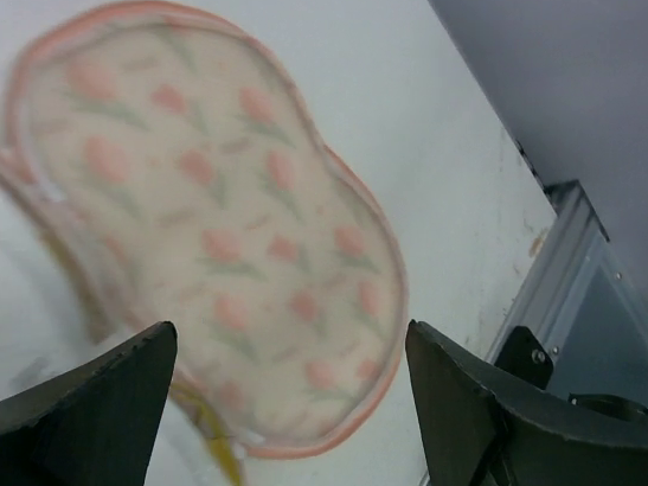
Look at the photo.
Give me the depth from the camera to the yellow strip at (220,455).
9.8 in
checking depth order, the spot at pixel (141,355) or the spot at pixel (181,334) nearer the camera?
the spot at pixel (141,355)
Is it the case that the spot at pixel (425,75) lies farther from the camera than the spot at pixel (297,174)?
yes
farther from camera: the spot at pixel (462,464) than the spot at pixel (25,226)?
no
